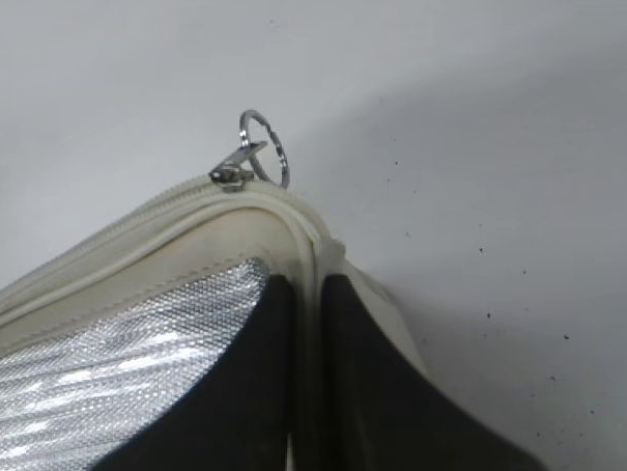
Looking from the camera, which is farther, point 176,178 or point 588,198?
point 176,178

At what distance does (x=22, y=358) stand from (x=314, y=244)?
8.2cm

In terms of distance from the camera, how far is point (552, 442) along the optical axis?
216mm

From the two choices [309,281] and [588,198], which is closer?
[309,281]

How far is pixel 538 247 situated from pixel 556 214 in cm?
1.8

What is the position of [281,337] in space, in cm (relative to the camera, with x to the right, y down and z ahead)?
(-0.6, 1.8, 9.1)

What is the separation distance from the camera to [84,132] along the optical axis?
34.4 centimetres

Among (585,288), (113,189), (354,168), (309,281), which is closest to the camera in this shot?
(309,281)

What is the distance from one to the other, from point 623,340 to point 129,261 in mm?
201

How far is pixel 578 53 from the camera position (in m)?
0.253

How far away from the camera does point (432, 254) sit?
0.251 metres

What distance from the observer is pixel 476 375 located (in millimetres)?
232

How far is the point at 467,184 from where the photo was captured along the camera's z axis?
25.4 centimetres

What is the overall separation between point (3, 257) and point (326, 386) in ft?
1.044

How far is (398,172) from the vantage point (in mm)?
267

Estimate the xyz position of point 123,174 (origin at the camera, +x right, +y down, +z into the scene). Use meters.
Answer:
(-0.121, -0.039, 0.324)

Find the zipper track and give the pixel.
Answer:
[117,236]

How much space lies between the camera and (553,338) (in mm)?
226
